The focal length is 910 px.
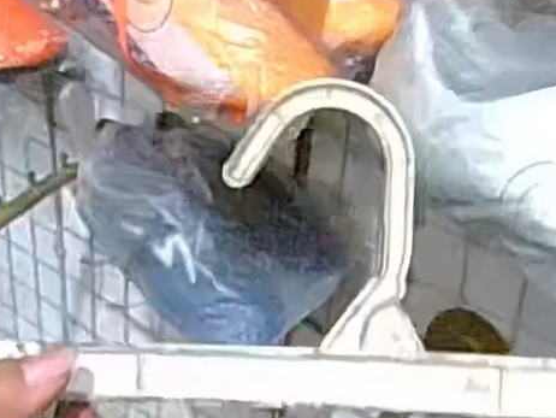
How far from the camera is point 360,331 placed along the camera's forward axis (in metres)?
0.28

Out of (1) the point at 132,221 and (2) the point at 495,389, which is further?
(1) the point at 132,221

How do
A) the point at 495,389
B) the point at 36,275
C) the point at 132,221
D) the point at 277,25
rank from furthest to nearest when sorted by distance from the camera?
the point at 36,275 > the point at 132,221 > the point at 277,25 > the point at 495,389

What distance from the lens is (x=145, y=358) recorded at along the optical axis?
0.29 metres

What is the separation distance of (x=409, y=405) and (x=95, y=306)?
2.609 ft

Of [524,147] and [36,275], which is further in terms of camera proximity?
[36,275]

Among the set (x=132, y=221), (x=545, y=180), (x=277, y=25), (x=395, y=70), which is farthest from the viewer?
(x=132, y=221)

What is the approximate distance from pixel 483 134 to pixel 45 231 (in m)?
0.74

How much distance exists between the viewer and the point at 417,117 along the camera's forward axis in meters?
0.44

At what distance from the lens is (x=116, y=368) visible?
0.29 metres

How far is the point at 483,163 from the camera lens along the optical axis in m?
0.43

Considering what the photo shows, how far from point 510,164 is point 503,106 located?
0.03 metres

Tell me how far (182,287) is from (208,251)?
3.2 cm

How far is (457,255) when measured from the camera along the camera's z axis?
67.4 centimetres

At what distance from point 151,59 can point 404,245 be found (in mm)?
280

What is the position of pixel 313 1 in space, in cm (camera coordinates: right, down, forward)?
(2.1, -12.0, 54.1)

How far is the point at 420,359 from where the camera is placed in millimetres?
282

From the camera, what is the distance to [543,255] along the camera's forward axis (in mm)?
419

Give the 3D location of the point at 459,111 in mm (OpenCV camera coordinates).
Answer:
(85, -46, 431)

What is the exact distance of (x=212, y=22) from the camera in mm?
511

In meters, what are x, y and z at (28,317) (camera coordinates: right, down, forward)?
(-0.312, 0.135, 1.142)

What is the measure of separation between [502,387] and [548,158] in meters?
0.16

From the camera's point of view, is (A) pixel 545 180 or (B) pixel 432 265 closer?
(A) pixel 545 180
